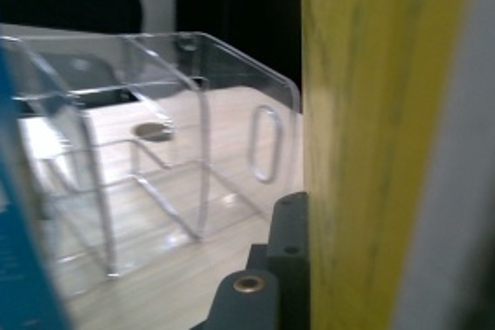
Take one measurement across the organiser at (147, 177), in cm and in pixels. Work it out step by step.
Real size ≈ 19.1 cm
Edges: (142, 36), (187, 242)
Apparent size = √((187 - 142)² + (242 - 36)²) = 211 px
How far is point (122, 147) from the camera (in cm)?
44.2
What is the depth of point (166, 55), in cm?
36.6
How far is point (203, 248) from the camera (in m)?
0.34
